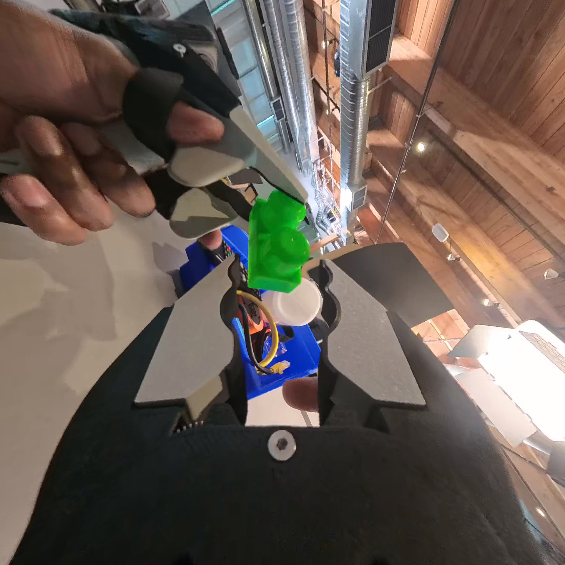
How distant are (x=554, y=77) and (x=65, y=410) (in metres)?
3.25

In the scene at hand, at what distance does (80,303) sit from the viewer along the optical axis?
0.17m

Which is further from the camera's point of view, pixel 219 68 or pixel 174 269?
pixel 174 269

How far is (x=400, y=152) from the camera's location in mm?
3788

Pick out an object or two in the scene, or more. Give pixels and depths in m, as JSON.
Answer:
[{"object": "grey tabletop", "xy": [61, 305], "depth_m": 0.151}]

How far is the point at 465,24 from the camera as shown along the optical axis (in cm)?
219.7

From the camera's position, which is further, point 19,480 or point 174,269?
point 174,269

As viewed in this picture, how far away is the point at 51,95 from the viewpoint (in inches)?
4.33

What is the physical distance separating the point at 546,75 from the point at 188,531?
10.600 ft

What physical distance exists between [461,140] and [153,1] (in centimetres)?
381.7

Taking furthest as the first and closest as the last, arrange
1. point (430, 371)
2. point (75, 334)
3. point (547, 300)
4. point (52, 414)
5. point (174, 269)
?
point (547, 300) > point (174, 269) > point (75, 334) > point (52, 414) > point (430, 371)

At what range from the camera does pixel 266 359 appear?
33.7 cm

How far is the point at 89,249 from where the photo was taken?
196mm

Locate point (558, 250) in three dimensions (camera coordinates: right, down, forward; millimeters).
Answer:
(2847, -330, 2449)

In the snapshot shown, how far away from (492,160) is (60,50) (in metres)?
3.10

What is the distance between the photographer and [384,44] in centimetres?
232.3

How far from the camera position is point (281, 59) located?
185.99 inches

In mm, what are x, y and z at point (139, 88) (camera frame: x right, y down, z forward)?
(-69, -94, 115)
